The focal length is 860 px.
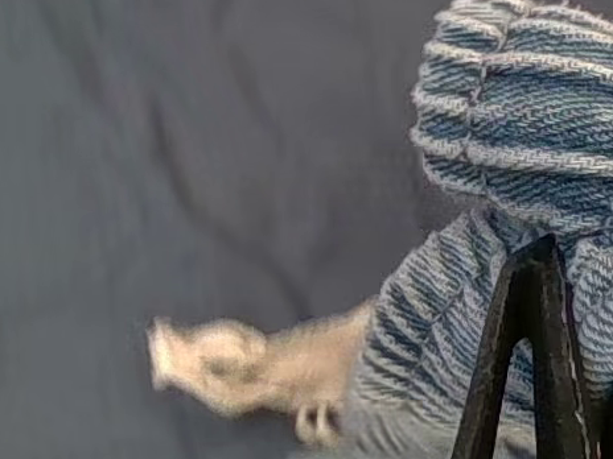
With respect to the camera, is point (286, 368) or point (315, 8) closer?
point (286, 368)

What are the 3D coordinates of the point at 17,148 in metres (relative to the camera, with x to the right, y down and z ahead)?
(-0.111, -0.031, 0.378)

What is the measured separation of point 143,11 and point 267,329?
15.4cm

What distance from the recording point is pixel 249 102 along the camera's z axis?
1.368 feet

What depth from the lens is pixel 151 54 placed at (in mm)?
410

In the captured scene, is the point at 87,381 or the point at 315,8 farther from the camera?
the point at 315,8

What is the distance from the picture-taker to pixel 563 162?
0.115 m

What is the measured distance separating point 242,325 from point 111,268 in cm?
5.7

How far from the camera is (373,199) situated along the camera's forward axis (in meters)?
0.414

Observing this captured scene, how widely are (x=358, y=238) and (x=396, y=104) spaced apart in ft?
0.250

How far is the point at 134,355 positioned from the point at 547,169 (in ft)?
0.910

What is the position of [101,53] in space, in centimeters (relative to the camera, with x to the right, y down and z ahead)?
(-8.4, -7.4, 40.2)

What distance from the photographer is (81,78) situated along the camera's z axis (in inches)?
15.56

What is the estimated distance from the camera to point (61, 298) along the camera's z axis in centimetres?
37.1

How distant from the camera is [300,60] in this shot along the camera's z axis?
1.419 ft

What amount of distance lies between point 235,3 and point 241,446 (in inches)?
8.29

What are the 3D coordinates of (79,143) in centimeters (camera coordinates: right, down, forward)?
(-9.0, -3.5, 38.6)

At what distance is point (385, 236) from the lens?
408 mm

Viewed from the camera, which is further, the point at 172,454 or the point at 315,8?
the point at 315,8

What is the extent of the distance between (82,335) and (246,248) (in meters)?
0.075

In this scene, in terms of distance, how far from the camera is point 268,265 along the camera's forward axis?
393 mm
